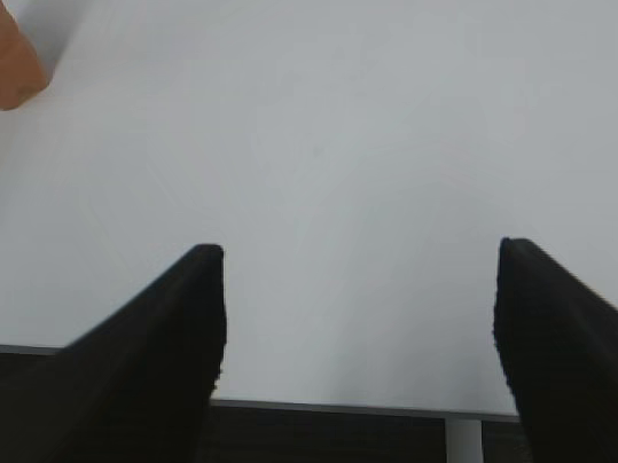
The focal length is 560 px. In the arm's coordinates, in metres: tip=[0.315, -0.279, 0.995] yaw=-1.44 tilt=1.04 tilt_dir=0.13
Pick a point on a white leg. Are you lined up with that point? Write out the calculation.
White leg: pixel (463, 439)
Spot straight below the gripper: (355, 455)
Offset right in the image ≈ 0.067 m
Offset up in the image ≈ 0.013 m
Image right, in the arm's axes = (cos(yaw), sin(yaw)) = (cos(-1.44), sin(-1.44)) = (0.130, -0.991)
Image up, in the arm's axes = (-sin(yaw), cos(yaw)) = (0.991, 0.130)
Move = offset right · image right + offset up · image up = 0.067 · (0.130, -0.991) + 0.013 · (0.991, 0.130) = (0.022, -0.065) m
Target = tip + move = (0.315, -0.279) + (0.022, -0.065) = (0.337, -0.344) m
Length of the move = √(0.022² + (-0.065)²) = 0.069 m
Lined up (within 0.02 m)? 0.069 ≥ 0.02, so no
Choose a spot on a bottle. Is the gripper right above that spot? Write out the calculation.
Bottle: pixel (18, 68)
Spot straight below the gripper: (355, 455)
Offset right in the image ≈ -0.233 m
Offset up in the image ≈ 0.239 m
Image right, in the arm's axes = (cos(yaw), sin(yaw)) = (cos(-1.44), sin(-1.44)) = (0.130, -0.991)
Image up, in the arm's axes = (-sin(yaw), cos(yaw)) = (0.991, 0.130)
Move = offset right · image right + offset up · image up = -0.233 · (0.130, -0.991) + 0.239 · (0.991, 0.130) = (0.207, 0.262) m
Target = tip + move = (0.315, -0.279) + (0.207, 0.262) = (0.522, -0.017) m
Length of the move = √(0.207² + 0.262²) = 0.334 m
Lined up (within 0.02 m)? 0.334 ≥ 0.02, so no
